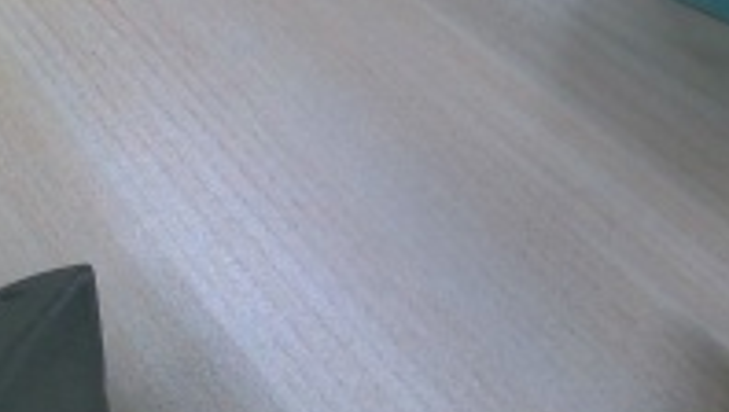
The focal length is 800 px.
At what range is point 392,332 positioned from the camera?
108 millimetres

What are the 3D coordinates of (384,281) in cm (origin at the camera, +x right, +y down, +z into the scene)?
(0.3, 1.1, 11.3)

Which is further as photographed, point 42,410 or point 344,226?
point 344,226

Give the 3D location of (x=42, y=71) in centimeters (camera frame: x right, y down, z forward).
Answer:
(-5.4, -2.2, 13.4)

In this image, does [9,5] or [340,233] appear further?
[9,5]

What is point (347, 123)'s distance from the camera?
0.128 meters

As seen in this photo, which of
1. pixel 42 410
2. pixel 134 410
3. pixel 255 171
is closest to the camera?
pixel 42 410

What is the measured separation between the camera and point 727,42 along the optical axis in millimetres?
136

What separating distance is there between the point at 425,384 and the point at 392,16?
0.218ft

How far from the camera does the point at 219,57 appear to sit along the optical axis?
0.135 metres

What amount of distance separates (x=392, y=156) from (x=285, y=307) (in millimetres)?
30

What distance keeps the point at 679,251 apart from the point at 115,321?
80 mm

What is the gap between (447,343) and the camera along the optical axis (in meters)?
0.107

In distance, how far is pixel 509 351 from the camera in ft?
0.350

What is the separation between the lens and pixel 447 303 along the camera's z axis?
4.36 inches

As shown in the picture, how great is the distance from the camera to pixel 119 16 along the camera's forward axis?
14.1 cm

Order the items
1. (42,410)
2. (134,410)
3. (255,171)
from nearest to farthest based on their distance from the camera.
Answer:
(42,410)
(134,410)
(255,171)

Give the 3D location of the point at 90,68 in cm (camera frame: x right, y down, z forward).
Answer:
(-4.6, -2.3, 13.4)

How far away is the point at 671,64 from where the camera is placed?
0.439ft

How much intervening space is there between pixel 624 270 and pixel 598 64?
38 mm

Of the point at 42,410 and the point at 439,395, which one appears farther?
the point at 439,395

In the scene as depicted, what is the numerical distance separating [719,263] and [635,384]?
0.023 metres
